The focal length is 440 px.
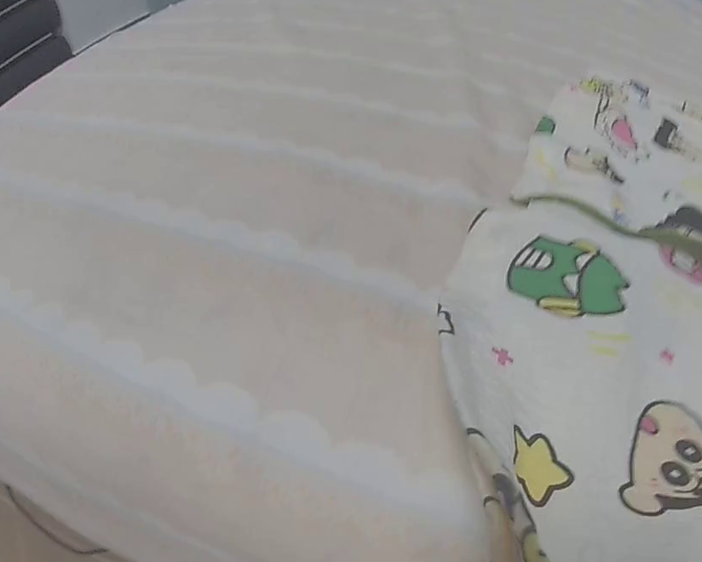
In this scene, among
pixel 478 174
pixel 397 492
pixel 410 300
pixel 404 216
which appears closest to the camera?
pixel 397 492

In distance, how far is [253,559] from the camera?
0.499 ft

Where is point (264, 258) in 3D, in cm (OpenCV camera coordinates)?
(-4.0, -1.1, 21.5)

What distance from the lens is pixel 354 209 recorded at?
23.5 cm

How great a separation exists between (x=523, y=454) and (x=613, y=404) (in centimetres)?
3.6

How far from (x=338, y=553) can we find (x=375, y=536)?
16 millimetres

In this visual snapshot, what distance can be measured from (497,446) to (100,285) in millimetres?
201

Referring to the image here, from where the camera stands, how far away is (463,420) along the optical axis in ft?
0.470

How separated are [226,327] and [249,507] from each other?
0.240ft

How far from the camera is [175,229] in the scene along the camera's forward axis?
240mm

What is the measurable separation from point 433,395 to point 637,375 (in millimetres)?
73

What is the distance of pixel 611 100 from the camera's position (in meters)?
0.310

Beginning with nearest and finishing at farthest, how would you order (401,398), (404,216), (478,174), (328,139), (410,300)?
(401,398) → (410,300) → (404,216) → (478,174) → (328,139)

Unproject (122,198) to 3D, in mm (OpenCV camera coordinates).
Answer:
(-135, -52, 268)

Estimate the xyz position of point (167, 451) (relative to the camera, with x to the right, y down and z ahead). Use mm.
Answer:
(-74, 61, 166)

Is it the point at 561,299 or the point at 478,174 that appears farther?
the point at 478,174

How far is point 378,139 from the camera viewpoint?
0.936 feet

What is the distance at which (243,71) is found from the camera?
38.7cm

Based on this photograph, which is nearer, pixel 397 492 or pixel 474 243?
pixel 397 492

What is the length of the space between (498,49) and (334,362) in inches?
14.75

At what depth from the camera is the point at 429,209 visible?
23.1 cm

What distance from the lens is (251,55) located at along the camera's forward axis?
412 millimetres

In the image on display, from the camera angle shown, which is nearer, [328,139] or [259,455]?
[259,455]
